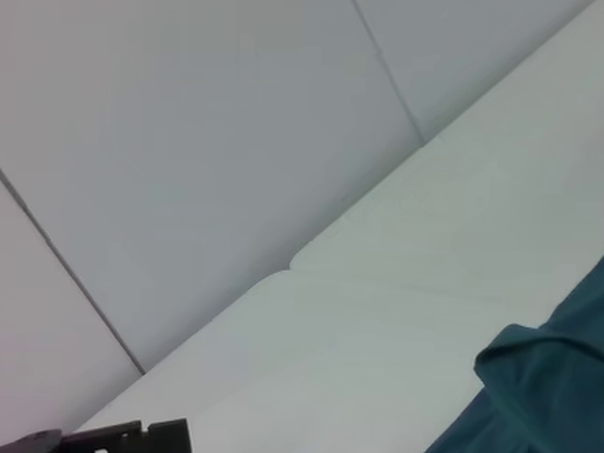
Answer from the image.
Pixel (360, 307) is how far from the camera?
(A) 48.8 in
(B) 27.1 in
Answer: (B) 27.1 in
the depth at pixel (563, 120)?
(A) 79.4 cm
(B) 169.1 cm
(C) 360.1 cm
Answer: (A) 79.4 cm
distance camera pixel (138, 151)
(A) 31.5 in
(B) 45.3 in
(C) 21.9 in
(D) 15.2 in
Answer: (A) 31.5 in
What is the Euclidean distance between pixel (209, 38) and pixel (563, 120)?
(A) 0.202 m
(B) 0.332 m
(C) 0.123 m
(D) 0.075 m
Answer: (B) 0.332 m
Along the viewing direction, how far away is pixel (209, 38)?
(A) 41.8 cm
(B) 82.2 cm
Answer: (B) 82.2 cm
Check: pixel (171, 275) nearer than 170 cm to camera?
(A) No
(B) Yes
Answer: (B) Yes
